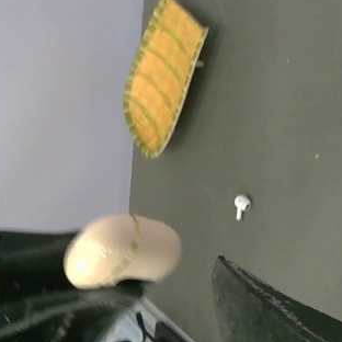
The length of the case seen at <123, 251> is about 5.2cm.
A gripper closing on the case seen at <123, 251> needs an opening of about 2.8cm.
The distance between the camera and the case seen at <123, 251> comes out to 17.7cm.
